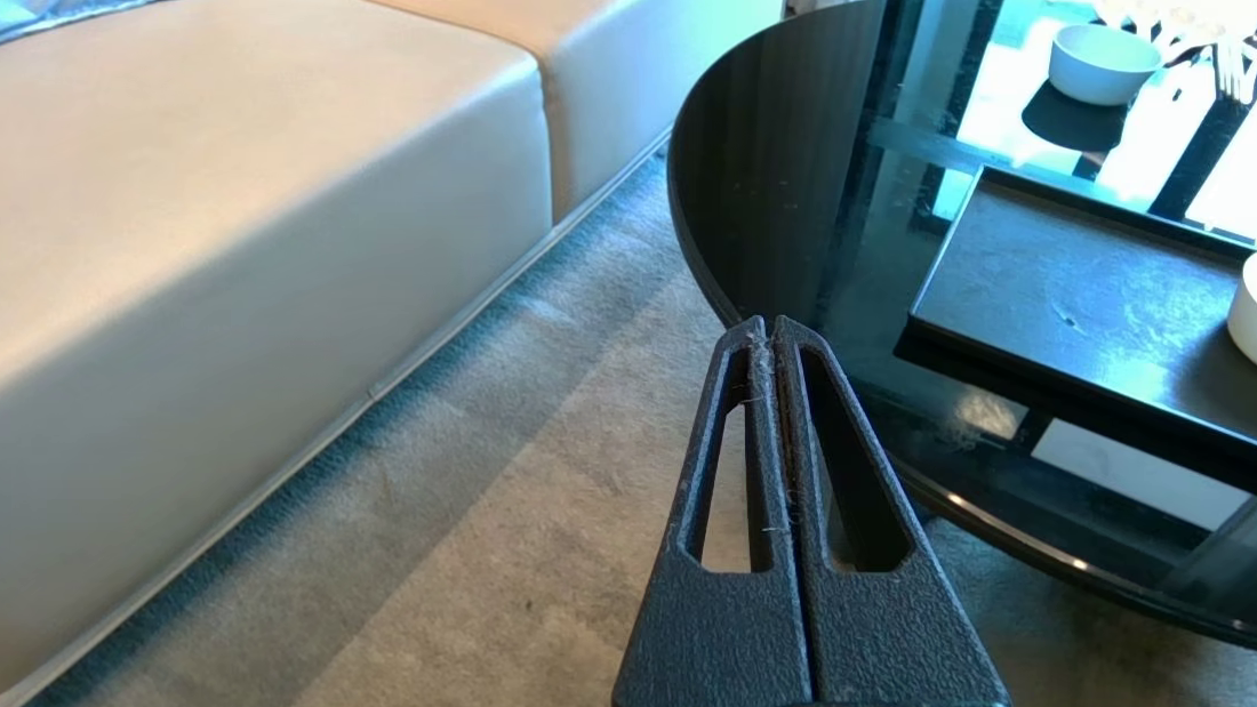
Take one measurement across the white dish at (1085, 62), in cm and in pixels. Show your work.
Actual size ≈ 10.8 cm
Opposite edges: (1050, 56), (1152, 74)
Size in the image = √((1152 − 1050)² + (74 − 56)²) = 104 px
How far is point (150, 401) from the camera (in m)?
0.62
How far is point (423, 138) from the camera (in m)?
0.79
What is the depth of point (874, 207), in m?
0.67
